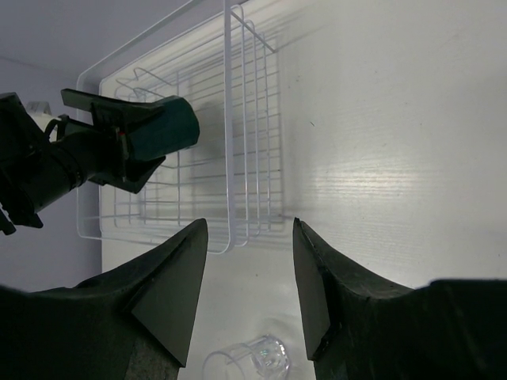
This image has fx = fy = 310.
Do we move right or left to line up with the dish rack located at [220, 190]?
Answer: The answer is left.
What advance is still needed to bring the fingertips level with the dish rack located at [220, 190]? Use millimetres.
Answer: The dish rack located at [220, 190]: 240 mm.
